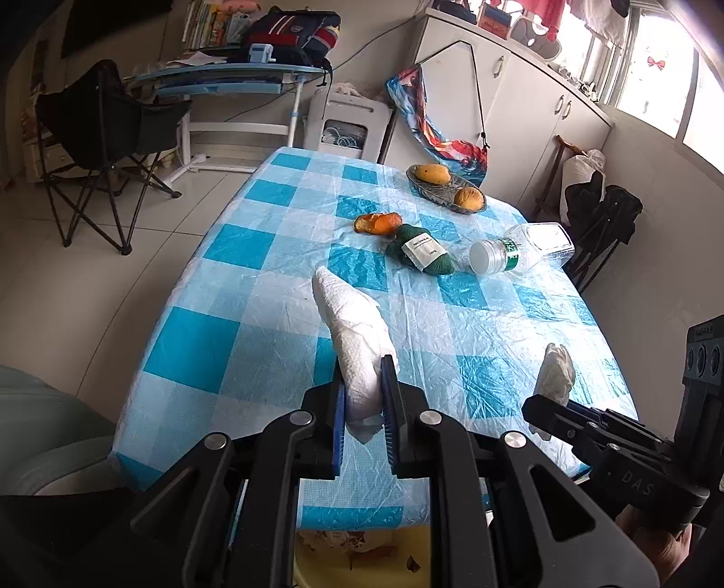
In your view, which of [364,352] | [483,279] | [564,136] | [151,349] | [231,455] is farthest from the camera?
[564,136]

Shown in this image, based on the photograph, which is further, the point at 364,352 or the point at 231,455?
the point at 364,352

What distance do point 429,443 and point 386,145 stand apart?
4.332 feet

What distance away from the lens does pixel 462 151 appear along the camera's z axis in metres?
1.101

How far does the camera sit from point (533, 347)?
0.234 meters

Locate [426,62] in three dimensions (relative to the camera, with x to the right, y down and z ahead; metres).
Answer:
(0.285, -0.982, 0.853)

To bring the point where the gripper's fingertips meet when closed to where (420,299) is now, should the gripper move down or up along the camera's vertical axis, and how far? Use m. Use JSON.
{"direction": "up", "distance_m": 0.030}

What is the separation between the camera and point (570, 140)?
3.318 ft

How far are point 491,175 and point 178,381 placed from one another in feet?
4.946

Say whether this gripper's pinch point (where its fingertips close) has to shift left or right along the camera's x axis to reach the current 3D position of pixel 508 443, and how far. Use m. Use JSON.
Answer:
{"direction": "right", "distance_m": 0.042}

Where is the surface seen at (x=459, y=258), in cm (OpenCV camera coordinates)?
(11.6, -4.1, 31.0)

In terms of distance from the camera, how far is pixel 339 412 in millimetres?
85

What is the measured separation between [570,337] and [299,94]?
1285 mm

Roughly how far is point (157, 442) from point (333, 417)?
116 mm

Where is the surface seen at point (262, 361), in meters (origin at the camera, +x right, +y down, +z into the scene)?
(-0.062, 0.043, 0.167)

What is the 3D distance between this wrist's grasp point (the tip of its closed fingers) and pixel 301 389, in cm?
5.2

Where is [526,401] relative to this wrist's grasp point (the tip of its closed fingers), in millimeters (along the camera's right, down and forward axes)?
(101, 31, 7)

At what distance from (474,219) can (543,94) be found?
1208 mm

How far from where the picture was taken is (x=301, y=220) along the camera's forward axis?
287 millimetres

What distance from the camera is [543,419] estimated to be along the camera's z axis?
12.4 cm

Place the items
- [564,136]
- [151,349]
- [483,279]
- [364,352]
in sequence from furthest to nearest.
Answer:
[564,136]
[483,279]
[151,349]
[364,352]

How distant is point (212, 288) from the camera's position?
19.5cm

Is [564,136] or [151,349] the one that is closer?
[151,349]

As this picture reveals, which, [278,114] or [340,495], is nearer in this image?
[340,495]

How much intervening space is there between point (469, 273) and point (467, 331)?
0.296ft

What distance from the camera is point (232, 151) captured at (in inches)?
51.62

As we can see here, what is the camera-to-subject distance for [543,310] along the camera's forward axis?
282mm
